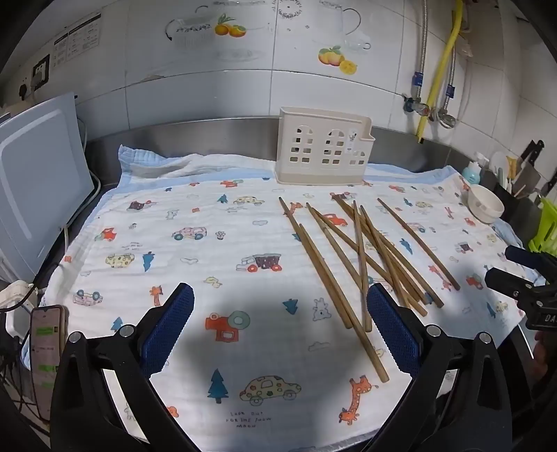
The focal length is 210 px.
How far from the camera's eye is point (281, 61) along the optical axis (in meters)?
0.359

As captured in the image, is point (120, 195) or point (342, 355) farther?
point (120, 195)

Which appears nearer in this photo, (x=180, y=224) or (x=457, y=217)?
(x=180, y=224)

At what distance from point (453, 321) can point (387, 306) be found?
0.726 feet

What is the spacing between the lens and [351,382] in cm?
14.8

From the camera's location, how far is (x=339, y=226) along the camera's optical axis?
323 millimetres

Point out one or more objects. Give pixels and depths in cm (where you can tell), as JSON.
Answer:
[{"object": "phone", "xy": [46, 350]}, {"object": "white cartoon-print cloth", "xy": [209, 250], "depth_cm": 26.4}, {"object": "white appliance", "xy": [38, 181]}, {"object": "cream perforated utensil holder", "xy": [322, 148], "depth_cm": 37.3}]

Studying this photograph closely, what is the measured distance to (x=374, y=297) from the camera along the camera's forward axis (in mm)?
98

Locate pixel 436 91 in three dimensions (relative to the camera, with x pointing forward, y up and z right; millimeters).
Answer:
(403, 382, 448)

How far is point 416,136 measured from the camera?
50.7 cm

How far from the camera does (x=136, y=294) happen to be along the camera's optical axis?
0.197m

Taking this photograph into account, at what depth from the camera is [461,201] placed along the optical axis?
0.447m

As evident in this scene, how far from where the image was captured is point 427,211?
384mm

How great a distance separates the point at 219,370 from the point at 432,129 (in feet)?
2.587

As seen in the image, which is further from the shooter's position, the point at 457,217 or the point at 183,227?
the point at 457,217

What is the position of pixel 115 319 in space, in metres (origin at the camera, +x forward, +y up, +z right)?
(0.167, -0.104, -0.182)

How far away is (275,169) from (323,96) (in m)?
0.211

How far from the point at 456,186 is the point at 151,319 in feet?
2.360
